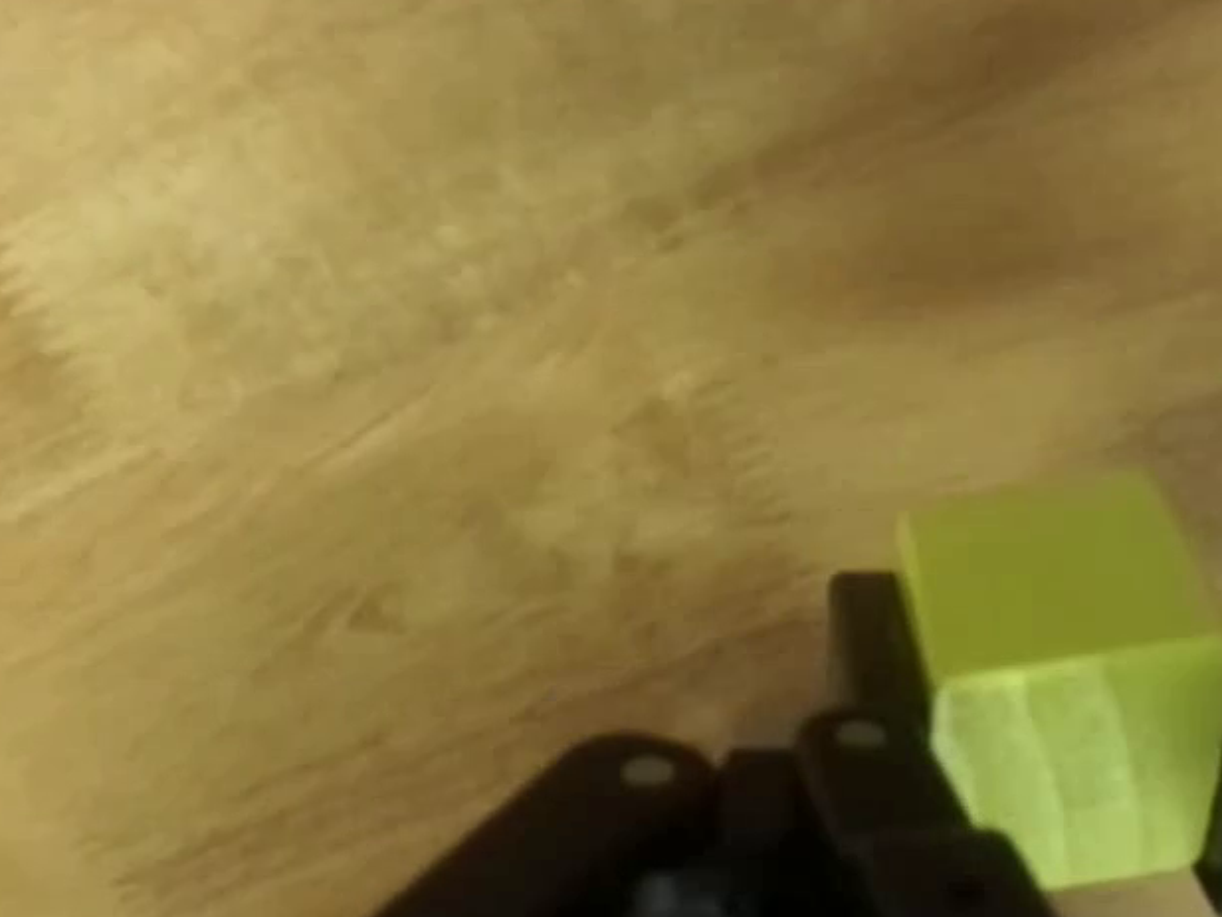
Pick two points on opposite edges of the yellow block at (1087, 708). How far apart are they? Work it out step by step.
True span ≈ 4.2 cm
Opposite edges: (1051, 484), (1115, 881)
Span in the image = sqrt((1115 - 1051)^2 + (881 - 484)^2) = 402 px
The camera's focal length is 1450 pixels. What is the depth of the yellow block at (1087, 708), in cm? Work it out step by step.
Depth = focal length * true span / span in the image = 1450 * 4.2 / 402 = 15.1 cm
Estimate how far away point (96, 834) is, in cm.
24.5
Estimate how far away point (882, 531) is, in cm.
21.4
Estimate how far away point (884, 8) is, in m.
0.181
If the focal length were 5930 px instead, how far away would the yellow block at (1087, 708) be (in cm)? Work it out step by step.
Depth = focal length * true span / span in the image = 5930 * 4.2 / 402 = 62.0 cm
